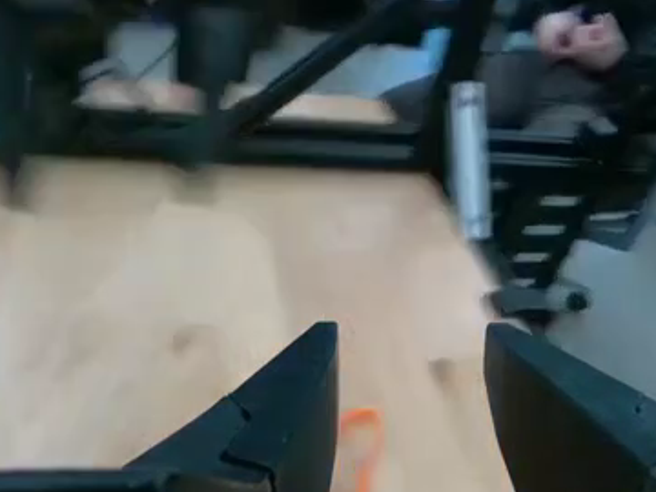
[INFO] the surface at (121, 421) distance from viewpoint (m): 0.336
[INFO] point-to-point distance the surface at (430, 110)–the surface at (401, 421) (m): 0.332
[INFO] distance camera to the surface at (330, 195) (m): 0.556
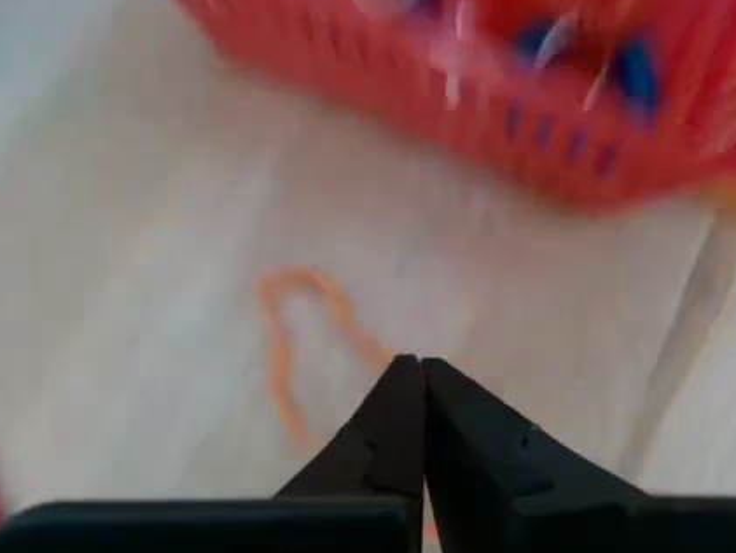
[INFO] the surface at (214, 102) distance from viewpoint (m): 0.163
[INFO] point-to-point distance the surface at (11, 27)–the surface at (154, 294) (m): 0.098
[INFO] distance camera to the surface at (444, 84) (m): 0.118
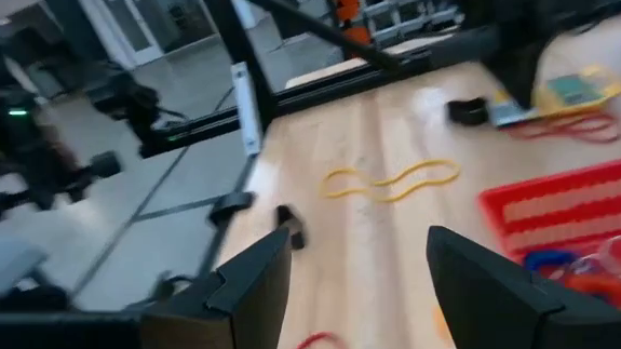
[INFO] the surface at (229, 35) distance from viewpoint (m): 0.543
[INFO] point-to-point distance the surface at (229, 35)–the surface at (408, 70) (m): 0.285
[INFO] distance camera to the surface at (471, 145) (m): 0.363
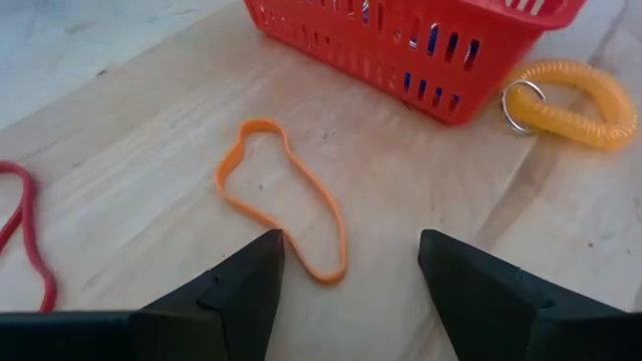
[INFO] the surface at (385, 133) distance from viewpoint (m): 0.129
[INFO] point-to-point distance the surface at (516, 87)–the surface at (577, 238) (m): 0.066
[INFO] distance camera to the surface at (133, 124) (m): 0.136
